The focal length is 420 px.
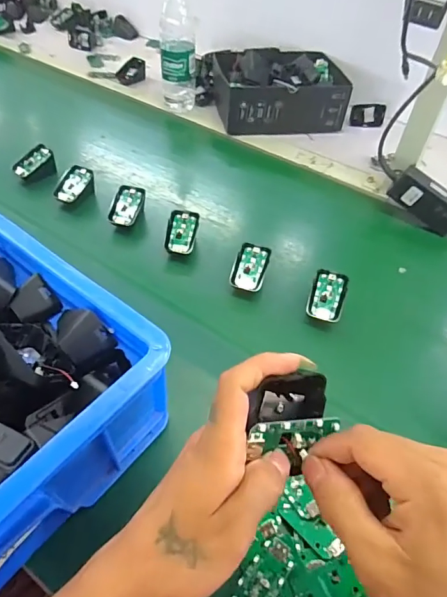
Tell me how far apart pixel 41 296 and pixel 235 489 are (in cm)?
28.3

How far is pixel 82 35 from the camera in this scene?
1.093 metres

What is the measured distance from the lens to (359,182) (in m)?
0.747

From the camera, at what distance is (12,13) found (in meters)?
1.210

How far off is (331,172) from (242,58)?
300 millimetres

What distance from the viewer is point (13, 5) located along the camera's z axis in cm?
122.6

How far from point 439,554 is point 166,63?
0.874m

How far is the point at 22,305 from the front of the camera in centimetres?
40.1

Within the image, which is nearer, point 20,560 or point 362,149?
point 20,560

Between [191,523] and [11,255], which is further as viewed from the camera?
[11,255]

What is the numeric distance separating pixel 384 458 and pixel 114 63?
1.120 meters

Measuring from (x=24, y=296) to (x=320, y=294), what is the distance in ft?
1.156

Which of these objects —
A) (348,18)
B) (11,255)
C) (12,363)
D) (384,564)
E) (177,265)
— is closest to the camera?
(384,564)

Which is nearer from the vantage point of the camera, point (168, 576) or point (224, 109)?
point (168, 576)

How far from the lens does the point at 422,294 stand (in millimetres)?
812

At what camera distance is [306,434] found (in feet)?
0.815

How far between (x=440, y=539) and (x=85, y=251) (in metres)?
0.578

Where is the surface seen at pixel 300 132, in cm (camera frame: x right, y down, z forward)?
(15.5, -33.3, 85.2)

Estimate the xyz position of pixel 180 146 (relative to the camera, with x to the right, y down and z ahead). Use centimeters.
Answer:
(-9.9, -35.0, 97.3)

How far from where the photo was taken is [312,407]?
0.253 m

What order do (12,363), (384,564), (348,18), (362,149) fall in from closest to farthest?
1. (384,564)
2. (12,363)
3. (362,149)
4. (348,18)

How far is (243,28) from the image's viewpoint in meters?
1.035

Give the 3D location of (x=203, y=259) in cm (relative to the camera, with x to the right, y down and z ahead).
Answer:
(-3.1, -5.9, 63.8)
